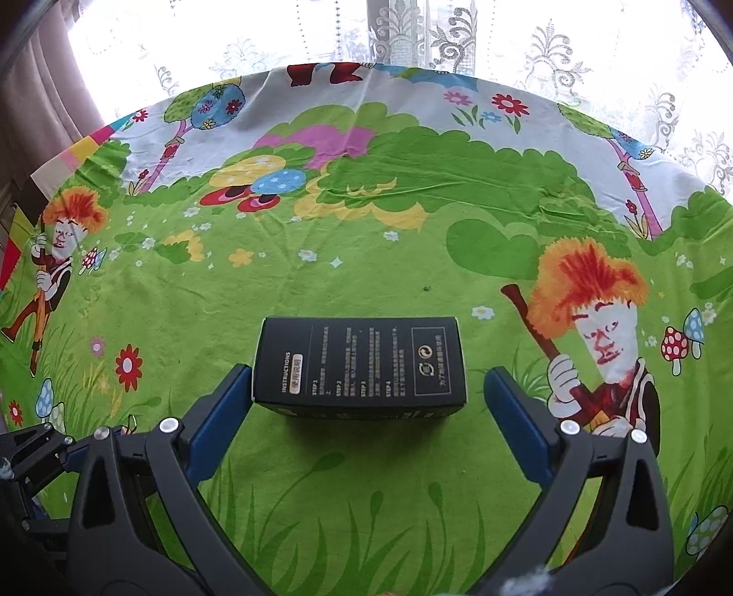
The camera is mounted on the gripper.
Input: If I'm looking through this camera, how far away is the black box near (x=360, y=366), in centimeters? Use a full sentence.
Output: The depth of the black box near (x=360, y=366) is 10.2 centimeters.
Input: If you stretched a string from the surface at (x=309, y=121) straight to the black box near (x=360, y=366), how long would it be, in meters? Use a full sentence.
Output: The distance of the surface at (x=309, y=121) from the black box near (x=360, y=366) is about 0.284 meters.
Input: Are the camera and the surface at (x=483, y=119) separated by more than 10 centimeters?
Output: Yep
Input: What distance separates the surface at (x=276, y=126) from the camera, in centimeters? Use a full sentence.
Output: The surface at (x=276, y=126) sits 28.8 centimeters from the camera.
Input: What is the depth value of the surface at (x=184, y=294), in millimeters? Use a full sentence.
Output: The surface at (x=184, y=294) lies at roughly 174 millimeters from the camera.
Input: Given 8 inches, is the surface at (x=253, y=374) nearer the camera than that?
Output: Yep
